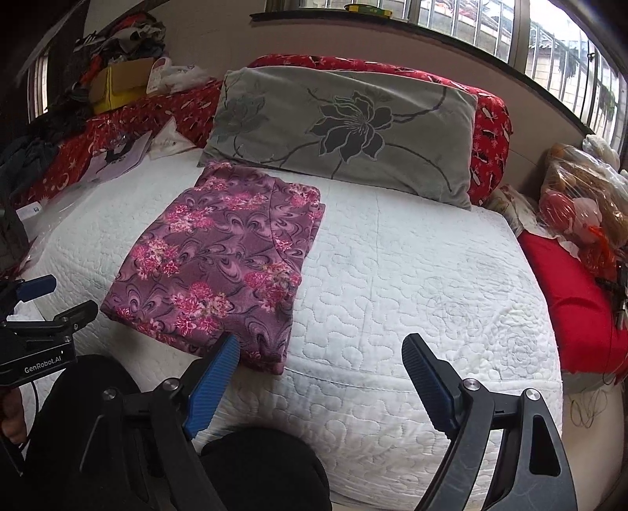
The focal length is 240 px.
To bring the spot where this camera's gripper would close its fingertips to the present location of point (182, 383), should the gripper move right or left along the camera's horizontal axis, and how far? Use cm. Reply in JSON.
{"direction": "left", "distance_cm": 5.1}

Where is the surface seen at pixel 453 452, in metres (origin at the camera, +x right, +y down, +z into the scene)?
(0.036, 0.049, 0.043)

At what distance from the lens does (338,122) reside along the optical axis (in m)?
0.425

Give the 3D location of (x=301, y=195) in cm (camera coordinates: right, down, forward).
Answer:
(-2.4, -10.7, 34.4)

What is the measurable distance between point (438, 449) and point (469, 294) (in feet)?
0.676

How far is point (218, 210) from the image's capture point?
0.296 m

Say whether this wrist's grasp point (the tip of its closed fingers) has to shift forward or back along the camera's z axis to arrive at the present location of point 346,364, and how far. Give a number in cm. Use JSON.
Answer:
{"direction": "forward", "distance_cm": 9.3}

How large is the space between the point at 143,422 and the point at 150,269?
0.223 m

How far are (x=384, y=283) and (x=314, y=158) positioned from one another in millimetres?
307

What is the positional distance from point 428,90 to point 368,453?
616mm

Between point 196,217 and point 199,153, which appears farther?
point 199,153

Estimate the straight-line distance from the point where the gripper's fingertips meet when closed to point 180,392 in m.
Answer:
0.080

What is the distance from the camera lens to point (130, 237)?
11.61 inches

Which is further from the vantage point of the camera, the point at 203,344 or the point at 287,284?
the point at 287,284

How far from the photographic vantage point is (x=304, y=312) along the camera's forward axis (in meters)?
0.255

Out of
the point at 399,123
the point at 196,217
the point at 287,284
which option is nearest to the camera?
the point at 287,284

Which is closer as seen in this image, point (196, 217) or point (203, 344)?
point (203, 344)

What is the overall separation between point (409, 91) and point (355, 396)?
54.2 centimetres

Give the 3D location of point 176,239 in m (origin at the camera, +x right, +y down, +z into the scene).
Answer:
(-0.172, -0.035, 0.257)

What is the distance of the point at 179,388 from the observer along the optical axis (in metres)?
0.068

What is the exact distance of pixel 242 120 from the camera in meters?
0.450

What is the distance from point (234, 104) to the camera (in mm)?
444

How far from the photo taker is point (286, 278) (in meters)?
0.242

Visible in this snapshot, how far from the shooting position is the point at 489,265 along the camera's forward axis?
1.097 ft

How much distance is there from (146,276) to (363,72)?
1.782 ft

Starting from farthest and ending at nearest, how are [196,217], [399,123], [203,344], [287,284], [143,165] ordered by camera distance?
[143,165], [399,123], [196,217], [287,284], [203,344]

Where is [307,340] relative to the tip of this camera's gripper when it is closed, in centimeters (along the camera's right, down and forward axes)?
(-1.1, 3.5, 10.5)
